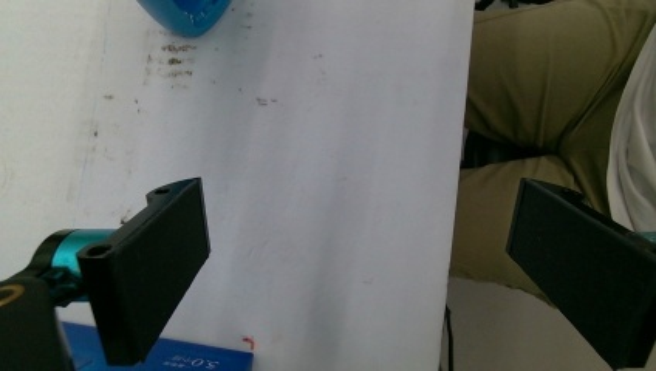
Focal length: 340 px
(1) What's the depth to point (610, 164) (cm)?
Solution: 35.7 centimetres
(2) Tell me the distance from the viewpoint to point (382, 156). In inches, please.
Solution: 10.5 inches
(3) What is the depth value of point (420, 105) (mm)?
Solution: 269 millimetres
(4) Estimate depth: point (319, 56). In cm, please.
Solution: 27.3 centimetres
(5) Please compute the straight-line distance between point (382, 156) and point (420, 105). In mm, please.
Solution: 51 millimetres
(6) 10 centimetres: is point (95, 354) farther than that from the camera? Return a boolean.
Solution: True
